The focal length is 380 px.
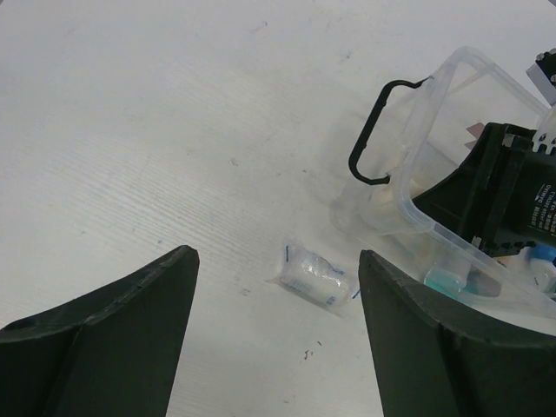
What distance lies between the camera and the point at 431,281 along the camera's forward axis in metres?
0.363

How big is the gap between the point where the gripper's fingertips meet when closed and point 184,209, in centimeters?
20.3

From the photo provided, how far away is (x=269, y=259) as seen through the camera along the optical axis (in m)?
0.351

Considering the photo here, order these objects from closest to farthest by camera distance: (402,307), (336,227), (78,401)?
1. (78,401)
2. (402,307)
3. (336,227)

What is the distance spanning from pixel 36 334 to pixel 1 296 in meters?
0.280

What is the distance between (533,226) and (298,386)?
235 millimetres

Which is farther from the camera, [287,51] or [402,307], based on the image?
[287,51]

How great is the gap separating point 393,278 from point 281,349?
0.260 m

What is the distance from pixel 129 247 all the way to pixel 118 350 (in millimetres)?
248

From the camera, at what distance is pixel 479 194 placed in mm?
270

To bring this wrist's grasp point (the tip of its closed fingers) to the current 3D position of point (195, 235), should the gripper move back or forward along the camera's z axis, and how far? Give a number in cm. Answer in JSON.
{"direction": "forward", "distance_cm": 18.4}

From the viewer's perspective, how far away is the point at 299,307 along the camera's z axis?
352mm

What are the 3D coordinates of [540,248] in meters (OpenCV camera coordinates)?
(0.316, 0.049, 0.438)

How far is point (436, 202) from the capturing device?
30.1 cm

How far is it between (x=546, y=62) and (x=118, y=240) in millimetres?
352

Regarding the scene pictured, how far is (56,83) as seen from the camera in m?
0.319

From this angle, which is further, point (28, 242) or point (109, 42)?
point (109, 42)

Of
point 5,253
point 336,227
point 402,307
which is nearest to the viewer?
point 402,307

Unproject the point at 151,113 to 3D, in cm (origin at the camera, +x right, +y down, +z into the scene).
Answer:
(-11.2, -8.5, 33.9)

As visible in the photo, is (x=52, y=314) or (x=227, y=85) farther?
(x=227, y=85)

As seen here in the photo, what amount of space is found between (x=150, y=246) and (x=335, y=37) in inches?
11.60

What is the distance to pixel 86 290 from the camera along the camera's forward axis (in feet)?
0.987

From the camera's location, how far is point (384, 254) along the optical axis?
389mm

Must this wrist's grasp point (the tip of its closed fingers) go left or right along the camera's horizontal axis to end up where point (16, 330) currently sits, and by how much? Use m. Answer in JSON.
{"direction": "left", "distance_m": 0.048}

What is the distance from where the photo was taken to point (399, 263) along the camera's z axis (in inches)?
15.27

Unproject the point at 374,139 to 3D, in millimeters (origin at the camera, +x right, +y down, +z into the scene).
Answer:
(106, -75, 409)

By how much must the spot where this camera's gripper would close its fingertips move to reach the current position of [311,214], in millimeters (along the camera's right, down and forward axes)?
(34, -13, 222)
